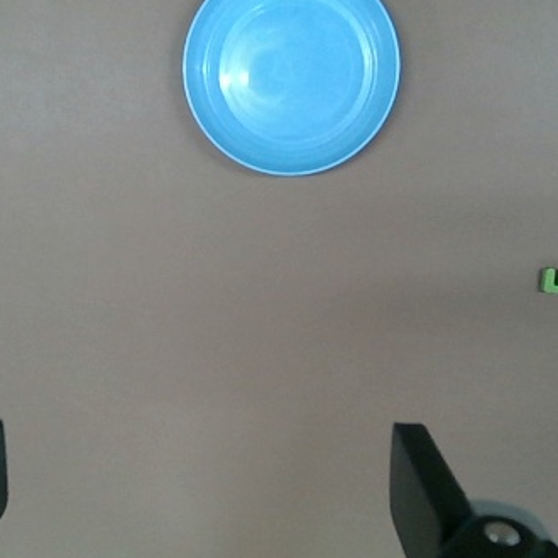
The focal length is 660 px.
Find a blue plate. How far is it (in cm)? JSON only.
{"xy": [291, 48], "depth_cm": 62.0}
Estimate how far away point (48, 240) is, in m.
0.655
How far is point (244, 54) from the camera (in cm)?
62.1
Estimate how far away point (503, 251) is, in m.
0.634
